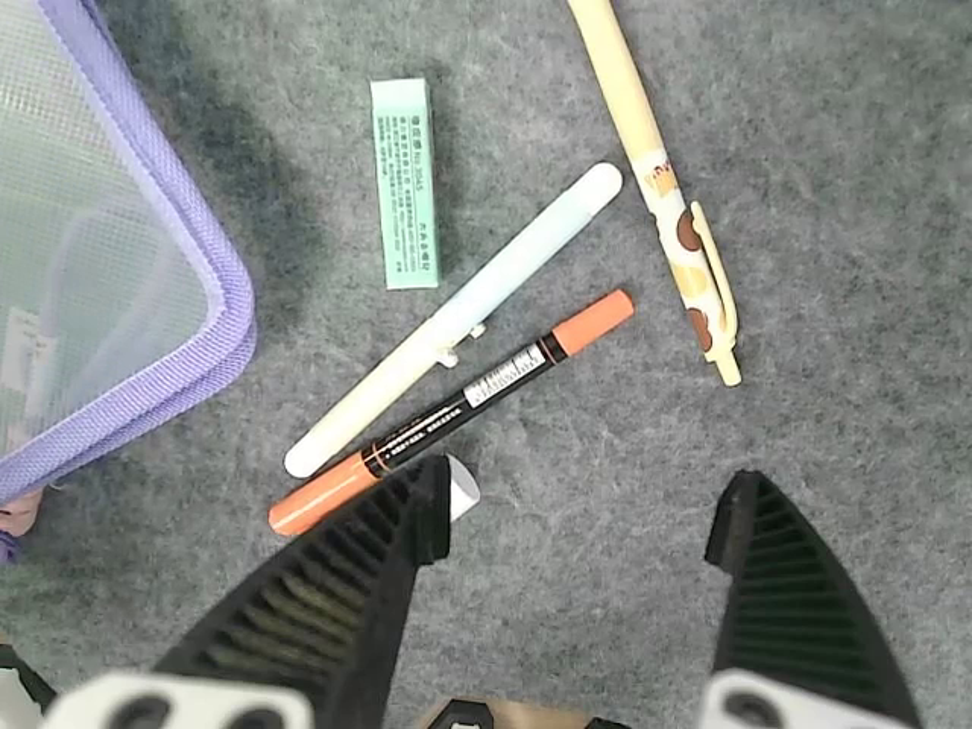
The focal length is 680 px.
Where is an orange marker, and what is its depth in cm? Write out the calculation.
Location: (454, 412)
Opposite edges: (271, 527), (628, 294)
Size in pixels = √((628 − 271)² + (527 − 294)²) = 426 px
Real size ≈ 14.1 cm
Distance from the camera = focal length × real size ÷ size in pixels = 680 × 14.1 ÷ 426 = 22.5 cm
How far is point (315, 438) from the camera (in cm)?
22.5
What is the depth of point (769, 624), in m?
0.088
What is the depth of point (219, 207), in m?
0.220
